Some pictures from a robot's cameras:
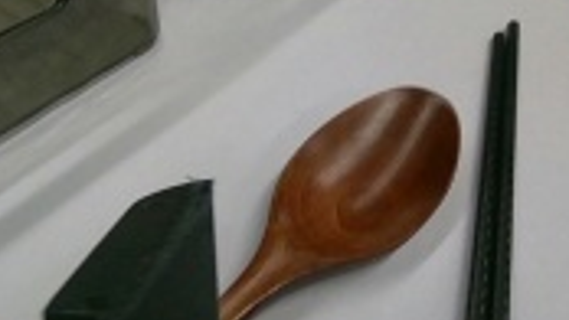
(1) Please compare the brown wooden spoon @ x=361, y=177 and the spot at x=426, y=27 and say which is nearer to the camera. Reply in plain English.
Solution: That's the brown wooden spoon @ x=361, y=177.
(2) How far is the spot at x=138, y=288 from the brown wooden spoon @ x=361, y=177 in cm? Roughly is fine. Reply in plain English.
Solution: They're about 12cm apart.
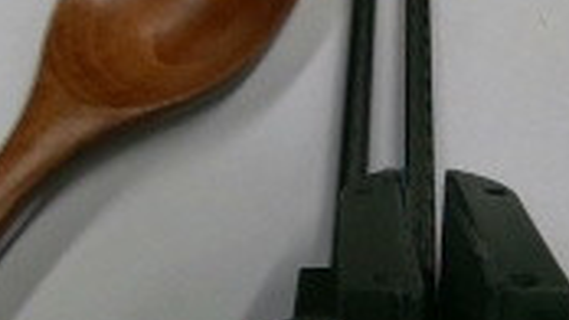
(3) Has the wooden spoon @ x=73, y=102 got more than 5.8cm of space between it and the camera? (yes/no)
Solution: Yes
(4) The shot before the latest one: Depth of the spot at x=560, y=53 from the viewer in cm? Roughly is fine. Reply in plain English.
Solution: It's roughly 25cm from the lens.
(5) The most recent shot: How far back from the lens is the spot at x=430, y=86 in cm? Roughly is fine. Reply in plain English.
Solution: The camera is 14cm from the spot at x=430, y=86.
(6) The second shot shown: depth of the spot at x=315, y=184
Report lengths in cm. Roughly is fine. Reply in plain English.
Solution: 13cm from the camera.
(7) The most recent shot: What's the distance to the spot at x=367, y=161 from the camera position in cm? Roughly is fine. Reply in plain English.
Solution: Depth: 12cm.
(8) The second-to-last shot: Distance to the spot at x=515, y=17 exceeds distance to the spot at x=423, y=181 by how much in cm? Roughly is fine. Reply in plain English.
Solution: It's 7cm deeper.
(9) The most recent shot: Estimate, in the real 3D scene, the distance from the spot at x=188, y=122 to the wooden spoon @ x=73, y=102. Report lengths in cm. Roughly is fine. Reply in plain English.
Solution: ~2cm
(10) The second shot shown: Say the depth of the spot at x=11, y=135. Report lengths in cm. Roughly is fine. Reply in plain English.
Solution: Close to 12cm.
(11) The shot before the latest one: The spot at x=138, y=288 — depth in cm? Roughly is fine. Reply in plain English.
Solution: Estimated at 7cm.
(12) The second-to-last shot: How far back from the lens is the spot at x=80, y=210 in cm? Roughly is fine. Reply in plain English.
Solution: 20cm or so.
